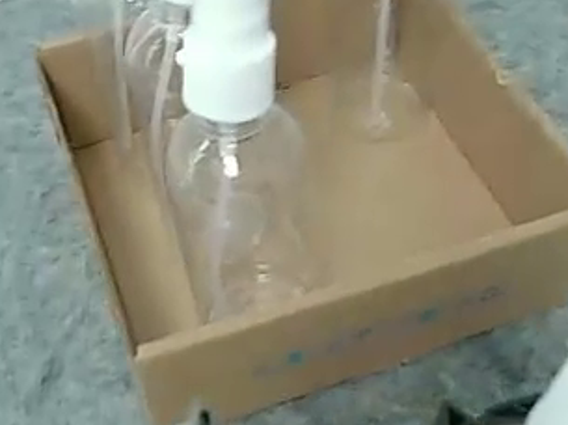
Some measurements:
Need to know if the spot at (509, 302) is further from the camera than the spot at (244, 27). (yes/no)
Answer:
yes
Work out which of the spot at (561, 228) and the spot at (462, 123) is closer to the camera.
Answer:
the spot at (561, 228)
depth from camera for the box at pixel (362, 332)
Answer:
26.1cm
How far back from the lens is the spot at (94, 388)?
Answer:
29.6cm
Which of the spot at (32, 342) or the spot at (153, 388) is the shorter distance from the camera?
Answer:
the spot at (153, 388)
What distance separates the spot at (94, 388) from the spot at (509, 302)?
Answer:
14.8cm
